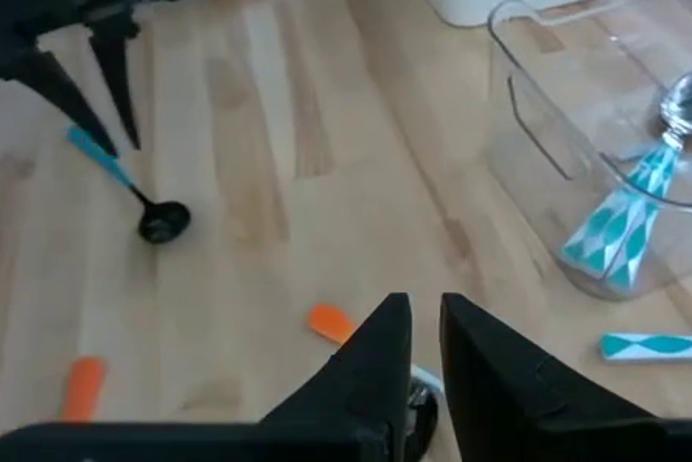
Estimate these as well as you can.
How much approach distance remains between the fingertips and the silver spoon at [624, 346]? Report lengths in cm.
around 13.7 centimetres

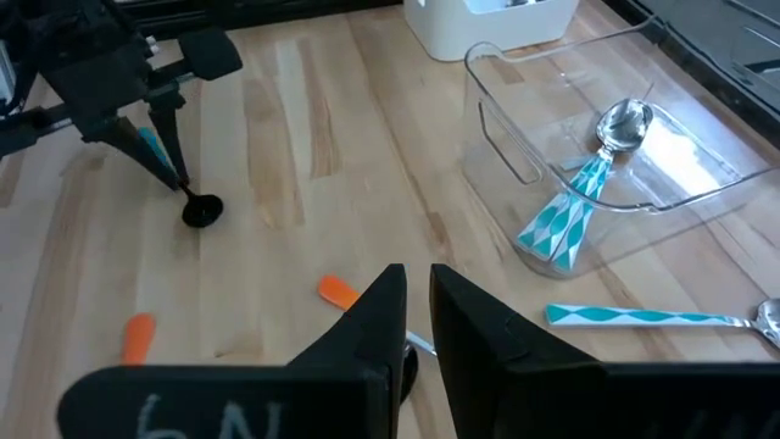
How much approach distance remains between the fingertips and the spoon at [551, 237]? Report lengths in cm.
around 18.1 centimetres

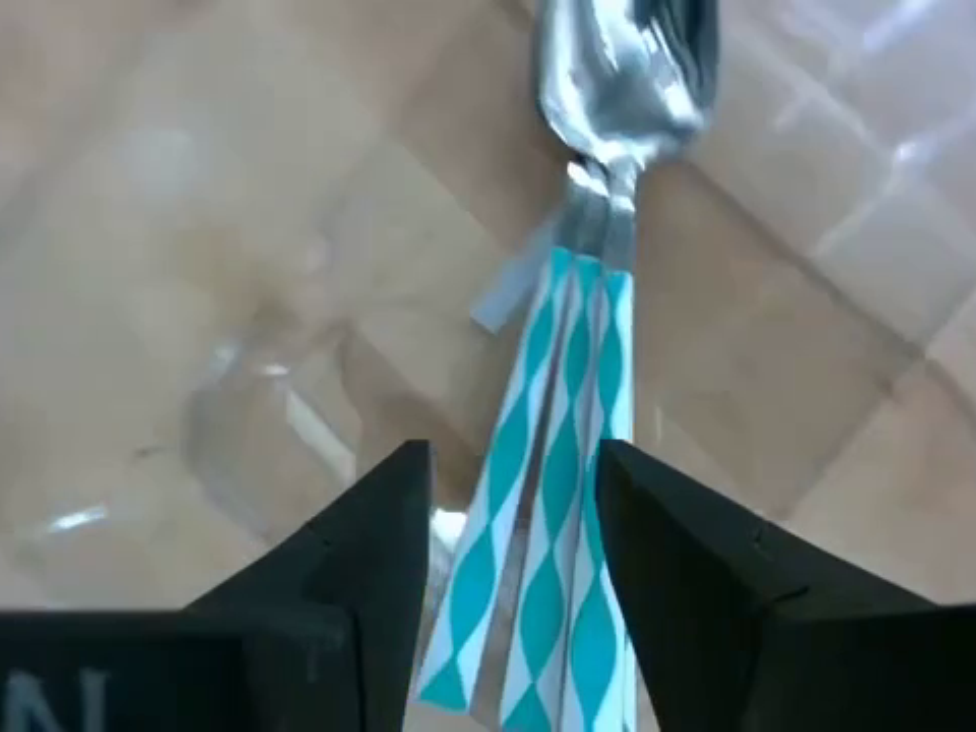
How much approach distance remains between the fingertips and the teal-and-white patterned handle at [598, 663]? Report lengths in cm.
around 2.7 centimetres

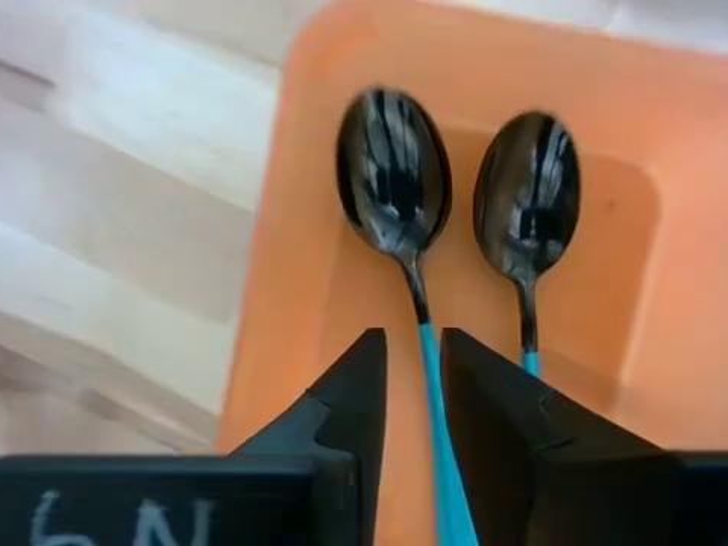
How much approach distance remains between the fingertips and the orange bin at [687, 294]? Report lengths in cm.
around 6.1 centimetres

